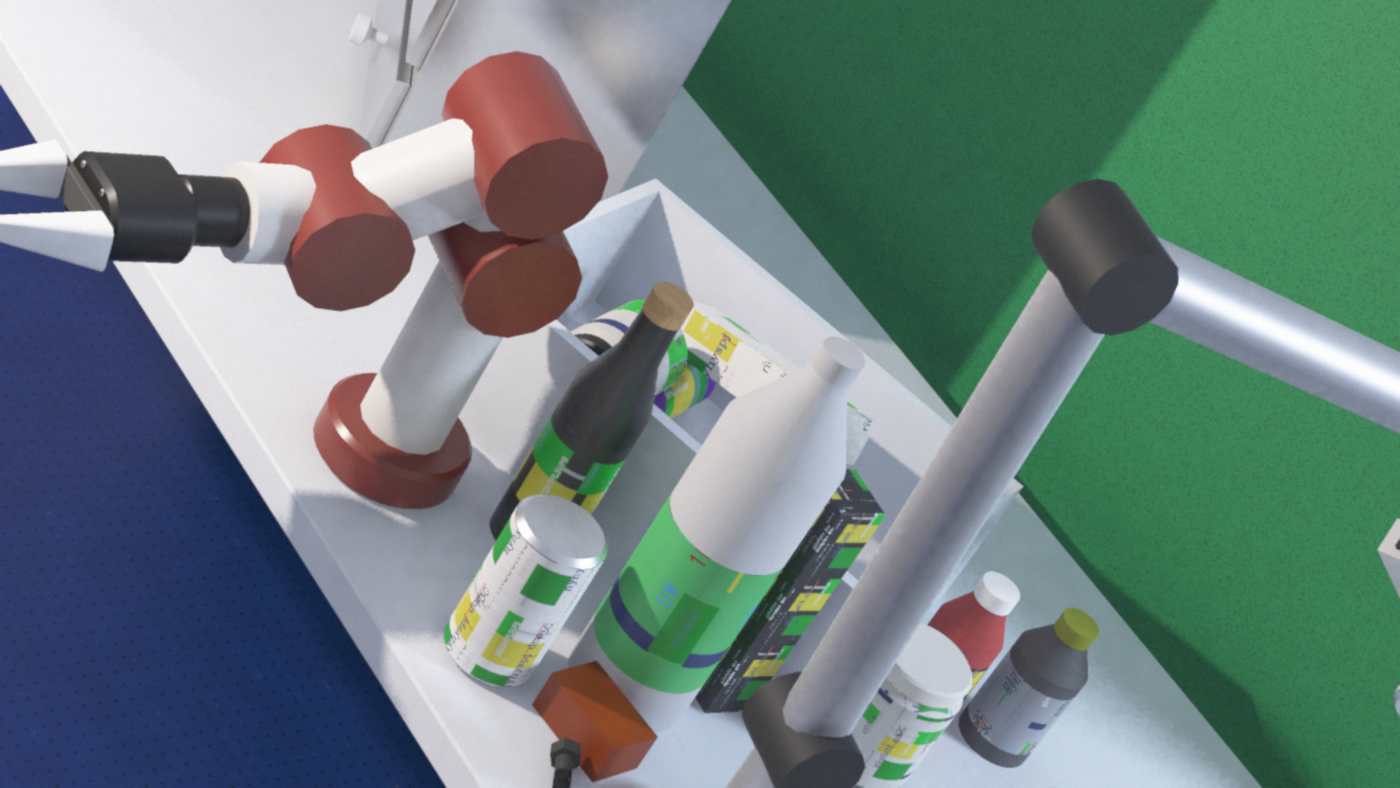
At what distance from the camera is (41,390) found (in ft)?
10.39

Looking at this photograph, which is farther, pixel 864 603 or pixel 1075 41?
pixel 1075 41

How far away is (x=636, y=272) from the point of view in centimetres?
221.7

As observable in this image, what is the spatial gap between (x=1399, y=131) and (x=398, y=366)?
2.662ft

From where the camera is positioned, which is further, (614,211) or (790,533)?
(614,211)

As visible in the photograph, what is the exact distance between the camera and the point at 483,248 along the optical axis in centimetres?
180.7

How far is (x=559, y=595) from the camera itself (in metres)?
1.78

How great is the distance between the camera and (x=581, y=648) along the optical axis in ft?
6.15

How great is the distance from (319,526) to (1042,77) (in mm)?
845

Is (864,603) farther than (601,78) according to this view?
No

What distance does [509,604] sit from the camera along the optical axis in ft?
5.87

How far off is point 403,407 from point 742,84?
85.6 cm

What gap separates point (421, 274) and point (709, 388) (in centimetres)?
24.1

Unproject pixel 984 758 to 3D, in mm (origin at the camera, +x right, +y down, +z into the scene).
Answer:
(208, 267, 2031)

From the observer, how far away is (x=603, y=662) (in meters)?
1.85

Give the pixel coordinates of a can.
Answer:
(525, 590)

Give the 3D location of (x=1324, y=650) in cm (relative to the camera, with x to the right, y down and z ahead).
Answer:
(50.0, 20.5, 222.2)

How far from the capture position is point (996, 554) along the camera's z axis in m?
2.25
